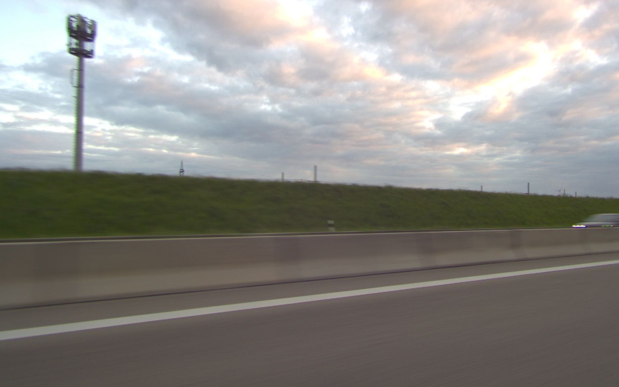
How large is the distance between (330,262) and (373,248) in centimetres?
113

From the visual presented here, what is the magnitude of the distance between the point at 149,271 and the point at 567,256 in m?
11.6

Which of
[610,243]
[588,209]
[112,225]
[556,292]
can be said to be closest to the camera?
[556,292]

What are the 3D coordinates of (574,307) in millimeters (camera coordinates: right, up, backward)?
(4089, -1681, -5628)

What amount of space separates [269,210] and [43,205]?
582 inches

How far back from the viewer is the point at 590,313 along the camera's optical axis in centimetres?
530

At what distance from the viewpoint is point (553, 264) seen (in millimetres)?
9670

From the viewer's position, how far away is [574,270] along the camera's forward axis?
8966 mm

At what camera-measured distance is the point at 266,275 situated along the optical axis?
6.80 meters

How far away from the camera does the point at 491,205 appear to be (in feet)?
150

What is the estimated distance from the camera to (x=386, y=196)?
39613 mm

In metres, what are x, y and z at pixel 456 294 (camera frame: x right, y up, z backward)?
(2.52, -1.66, -6.37)

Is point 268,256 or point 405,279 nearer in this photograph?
point 268,256

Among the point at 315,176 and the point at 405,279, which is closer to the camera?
the point at 405,279

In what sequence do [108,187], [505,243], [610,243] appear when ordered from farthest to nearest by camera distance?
[108,187], [610,243], [505,243]

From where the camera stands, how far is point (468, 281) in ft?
24.5

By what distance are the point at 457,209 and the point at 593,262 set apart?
33.2 meters

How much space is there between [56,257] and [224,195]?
26198 millimetres

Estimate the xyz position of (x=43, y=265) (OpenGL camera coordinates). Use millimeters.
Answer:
(-3664, -960, -5464)

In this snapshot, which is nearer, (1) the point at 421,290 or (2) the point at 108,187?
(1) the point at 421,290

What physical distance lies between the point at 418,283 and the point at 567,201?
62.9 meters

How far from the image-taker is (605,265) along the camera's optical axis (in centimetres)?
980

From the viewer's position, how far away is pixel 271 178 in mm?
36204
